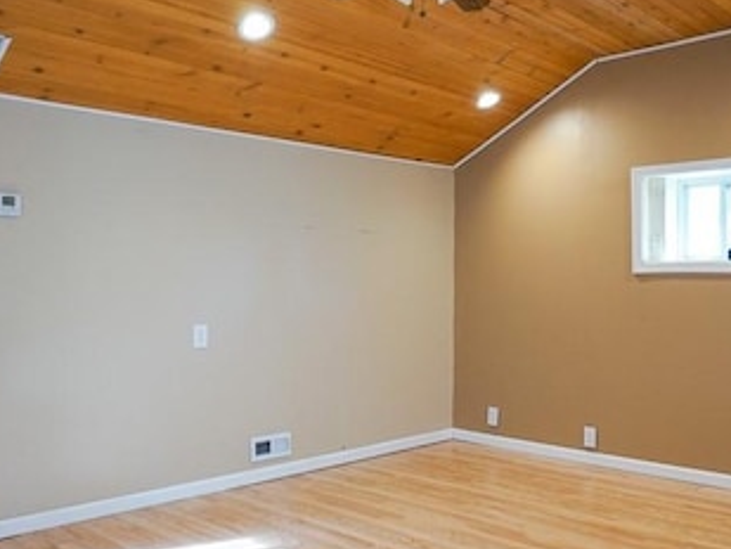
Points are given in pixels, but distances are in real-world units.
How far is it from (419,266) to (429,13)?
7.89 ft

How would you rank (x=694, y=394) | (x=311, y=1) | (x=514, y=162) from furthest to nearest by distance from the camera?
(x=514, y=162) > (x=694, y=394) > (x=311, y=1)

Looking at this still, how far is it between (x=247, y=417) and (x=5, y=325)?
64.1 inches

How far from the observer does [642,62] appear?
533 centimetres

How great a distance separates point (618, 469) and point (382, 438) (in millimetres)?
1770

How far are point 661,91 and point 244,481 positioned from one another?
3858 millimetres

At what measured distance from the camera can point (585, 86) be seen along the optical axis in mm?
5637

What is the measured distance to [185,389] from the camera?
15.5 ft

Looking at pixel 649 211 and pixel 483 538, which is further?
pixel 649 211

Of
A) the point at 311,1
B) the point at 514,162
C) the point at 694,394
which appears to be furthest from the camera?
the point at 514,162

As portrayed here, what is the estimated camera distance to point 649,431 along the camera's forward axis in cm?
519

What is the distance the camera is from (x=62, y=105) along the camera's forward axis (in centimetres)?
427

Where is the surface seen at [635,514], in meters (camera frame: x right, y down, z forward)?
(1.56, 1.39, 4.32)

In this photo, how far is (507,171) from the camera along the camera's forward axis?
6104mm

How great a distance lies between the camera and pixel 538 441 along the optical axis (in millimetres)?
5801

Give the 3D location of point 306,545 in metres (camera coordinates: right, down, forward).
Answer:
(-0.30, 1.38, 3.85)

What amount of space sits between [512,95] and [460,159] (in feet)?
2.97

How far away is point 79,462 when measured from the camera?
14.0 ft

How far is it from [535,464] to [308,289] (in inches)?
82.7

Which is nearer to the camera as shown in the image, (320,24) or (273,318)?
(320,24)

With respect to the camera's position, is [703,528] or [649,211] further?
[649,211]

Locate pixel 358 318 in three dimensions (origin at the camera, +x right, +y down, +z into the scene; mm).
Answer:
(-47, 335, 5744)

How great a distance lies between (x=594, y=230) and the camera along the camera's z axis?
5528mm
